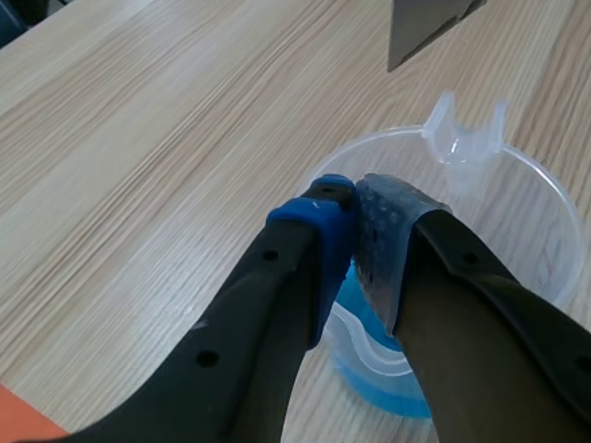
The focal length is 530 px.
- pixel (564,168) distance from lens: 295 millimeters
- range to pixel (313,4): 433 millimeters
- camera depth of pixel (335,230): 106 millimeters
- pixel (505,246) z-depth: 199 millimeters
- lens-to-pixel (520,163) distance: 185 millimeters
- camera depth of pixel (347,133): 329 millimeters
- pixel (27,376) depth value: 241 millimeters
